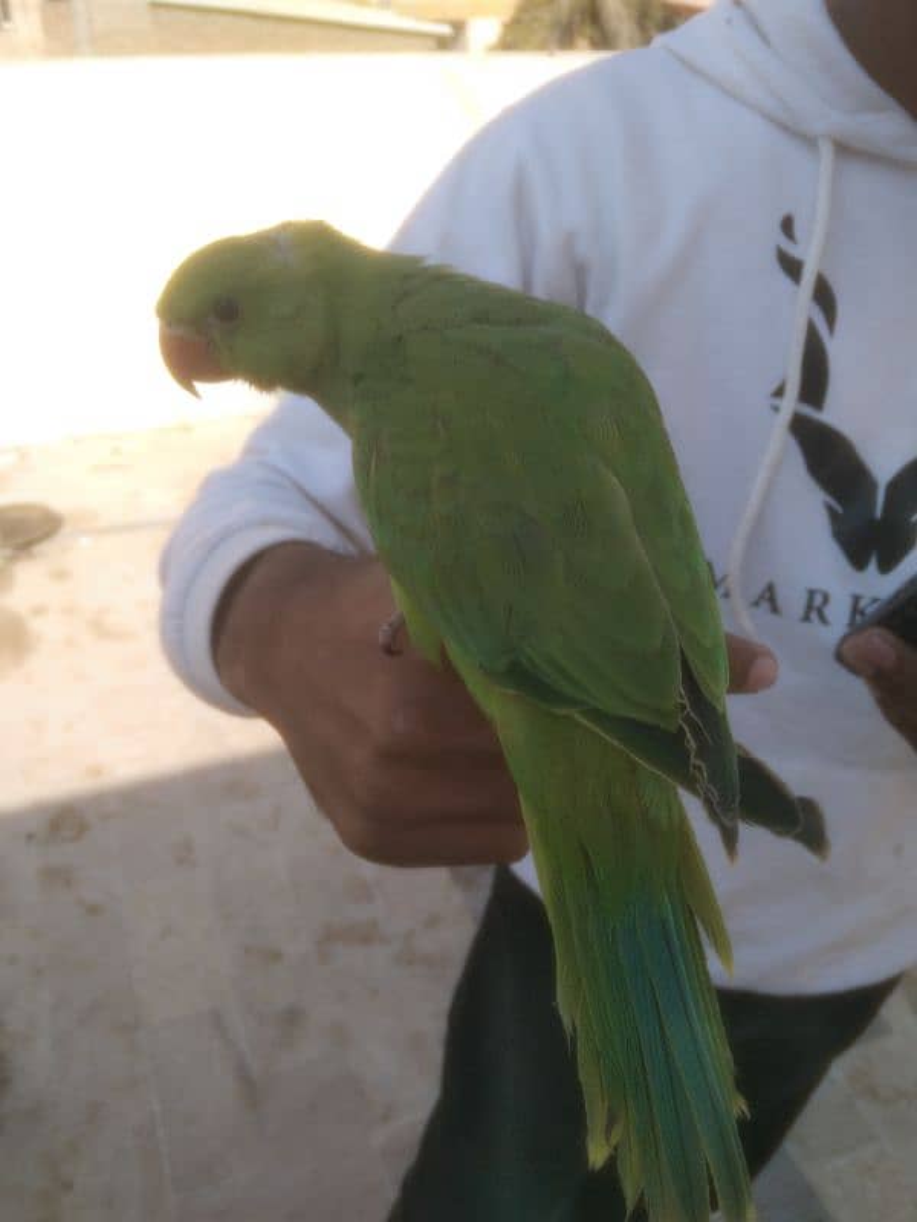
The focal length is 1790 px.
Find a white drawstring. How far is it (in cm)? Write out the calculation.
Position in the image: (787, 388)
Edge pixels: (742, 631), (833, 145)
Apparent size = √((833 - 742)² + (631 - 145)²) = 494 px
True size ≈ 16.7 cm
Depth = focal length × true size / apparent size = 1790 × 16.7 / 494 = 60.5 cm
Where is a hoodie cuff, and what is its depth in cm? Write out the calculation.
Position in the image: (207, 599)
Edge pixels: (179, 675), (277, 524)
Apparent size = √((277 - 179)² + (675 - 524)²) = 180 px
True size ≈ 6.2 cm
Depth = focal length × true size / apparent size = 1790 × 6.2 / 180 = 61.7 cm
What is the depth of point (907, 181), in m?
0.616
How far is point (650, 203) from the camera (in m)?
0.606
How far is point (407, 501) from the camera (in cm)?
55.5
